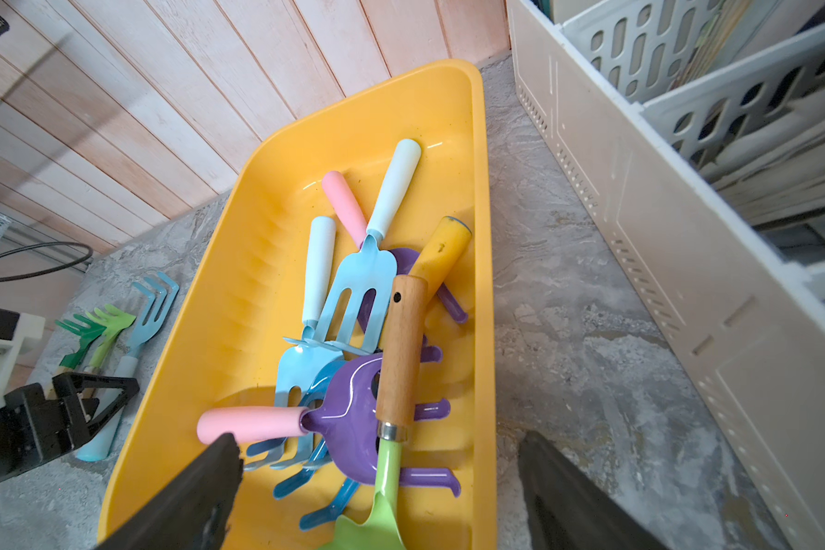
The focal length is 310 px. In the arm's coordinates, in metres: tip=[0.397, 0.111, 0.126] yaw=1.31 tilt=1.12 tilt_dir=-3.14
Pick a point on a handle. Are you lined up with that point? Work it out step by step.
Handle: pixel (407, 155)
Where the gripper would land, going straight down: (475, 473)
Gap right in the picture: about -0.017 m
Gap up in the picture: about 0.233 m
Picture right, in the arm's axes = (cos(yaw), sin(yaw)) = (cos(1.31), sin(1.31)) = (0.258, 0.966)
Picture up, in the arm's axes = (-sin(yaw), cos(yaw)) = (-0.966, 0.258)
Move = gap right * picture right + gap up * picture up = -0.017 * (0.258, 0.966) + 0.233 * (-0.966, 0.258) = (-0.229, 0.044) m
New position = tip + move = (0.397, 0.111) + (-0.229, 0.044) = (0.168, 0.155) m
Distance to move = sqrt((-0.229)^2 + 0.044^2) = 0.233 m
Lined up (within 0.02 m)? 0.233 >= 0.02, so no
